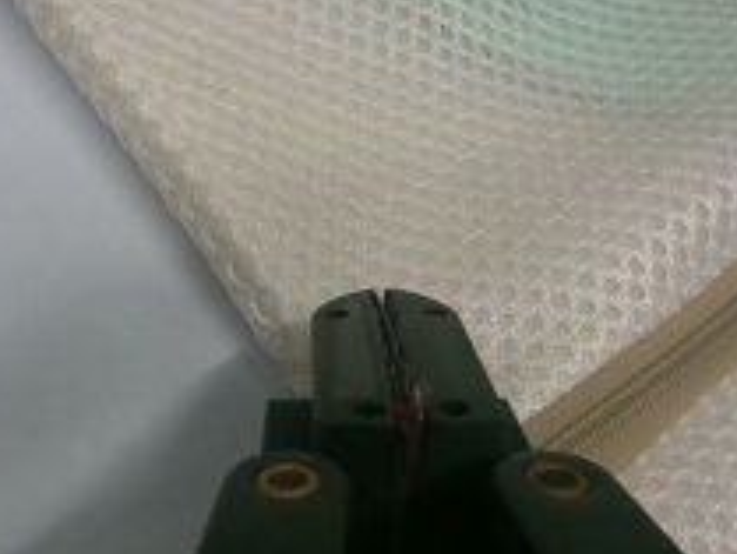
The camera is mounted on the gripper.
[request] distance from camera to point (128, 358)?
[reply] 4.3in
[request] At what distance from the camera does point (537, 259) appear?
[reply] 4.9in
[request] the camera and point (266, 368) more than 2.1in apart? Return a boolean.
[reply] True
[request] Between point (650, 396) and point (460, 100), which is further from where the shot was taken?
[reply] Point (460, 100)
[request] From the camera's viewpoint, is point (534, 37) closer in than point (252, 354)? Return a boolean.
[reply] False
